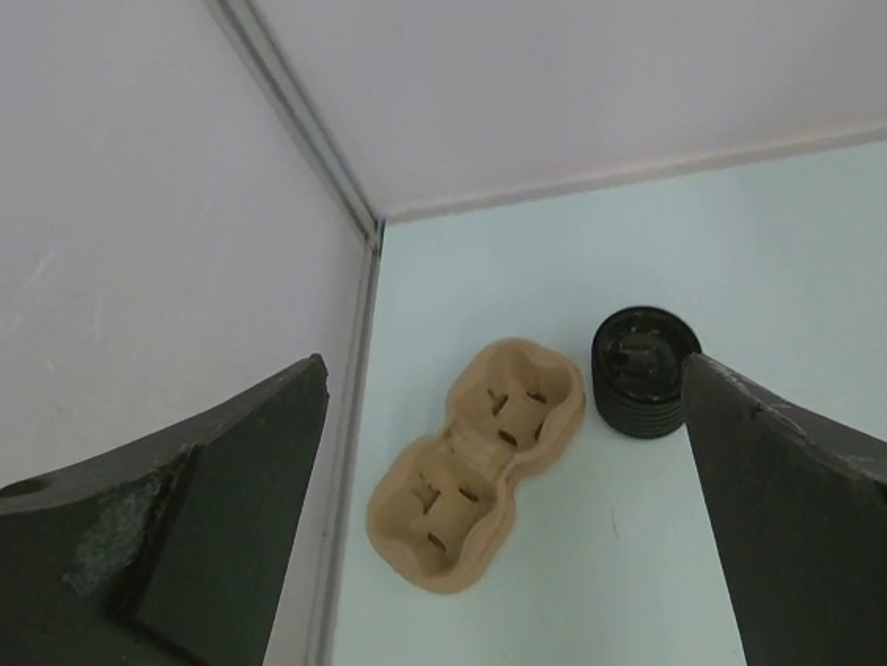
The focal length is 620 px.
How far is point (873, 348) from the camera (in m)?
0.552
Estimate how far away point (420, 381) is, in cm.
63.5
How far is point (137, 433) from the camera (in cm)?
39.5
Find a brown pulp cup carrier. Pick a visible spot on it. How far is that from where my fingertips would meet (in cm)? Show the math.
Where the fingertips would meet: pixel (500, 366), depth ≈ 14.9 cm
Brown pulp cup carrier: pixel (442, 512), depth ≈ 51.3 cm
Ahead = object depth - fingertip depth = 51.3 - 14.9 = 36.4 cm
Right of the fingertips ≈ -5.3 cm
Down from the fingertips ≈ 16.6 cm
Straight-line distance = √(ahead² + right² + down²) = √(36.4² + (-5.3)² + 16.6²) = 40.4 cm
